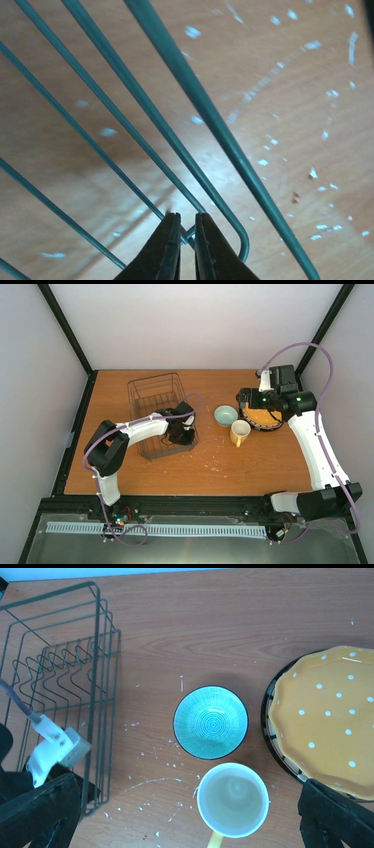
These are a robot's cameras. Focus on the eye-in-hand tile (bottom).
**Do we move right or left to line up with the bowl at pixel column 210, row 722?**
Right

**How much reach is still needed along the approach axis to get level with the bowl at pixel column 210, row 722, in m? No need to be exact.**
0.26 metres

